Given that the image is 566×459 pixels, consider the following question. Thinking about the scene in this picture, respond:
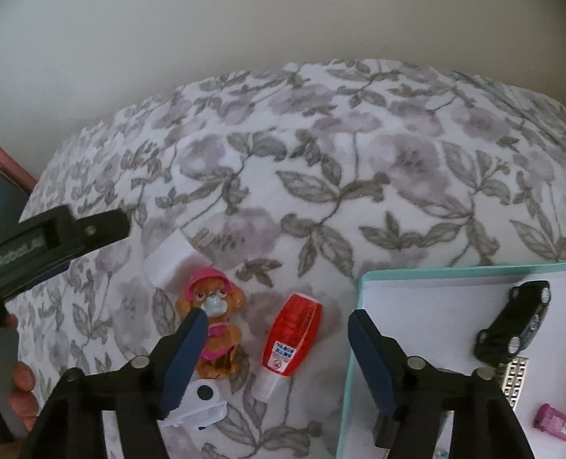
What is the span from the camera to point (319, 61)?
308 mm

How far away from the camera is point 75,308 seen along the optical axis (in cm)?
22.8

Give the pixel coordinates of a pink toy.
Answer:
(555, 422)

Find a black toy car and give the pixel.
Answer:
(513,320)

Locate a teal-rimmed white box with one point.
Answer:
[360, 284]

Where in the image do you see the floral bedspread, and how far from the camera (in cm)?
[353, 168], 21.1 cm

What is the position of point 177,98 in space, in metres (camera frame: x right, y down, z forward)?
(-0.177, -0.228, 0.368)

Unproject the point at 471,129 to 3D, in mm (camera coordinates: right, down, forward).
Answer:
(197, -108, 198)

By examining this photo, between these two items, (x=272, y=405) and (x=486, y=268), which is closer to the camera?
(x=486, y=268)

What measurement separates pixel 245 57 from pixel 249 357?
43.1 centimetres

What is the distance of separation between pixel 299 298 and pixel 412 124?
201mm

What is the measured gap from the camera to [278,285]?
182 millimetres

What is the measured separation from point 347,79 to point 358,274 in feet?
0.803

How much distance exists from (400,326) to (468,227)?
0.317ft

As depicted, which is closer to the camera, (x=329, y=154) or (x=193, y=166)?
(x=329, y=154)

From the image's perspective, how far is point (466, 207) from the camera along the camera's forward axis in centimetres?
16.8

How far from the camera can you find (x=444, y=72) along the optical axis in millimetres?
246

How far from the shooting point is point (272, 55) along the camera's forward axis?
13.71 inches

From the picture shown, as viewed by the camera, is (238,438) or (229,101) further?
(229,101)

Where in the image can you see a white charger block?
(167, 261)

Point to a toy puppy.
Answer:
(211, 324)

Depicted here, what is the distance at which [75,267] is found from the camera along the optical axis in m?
0.257

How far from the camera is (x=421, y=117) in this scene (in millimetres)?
219
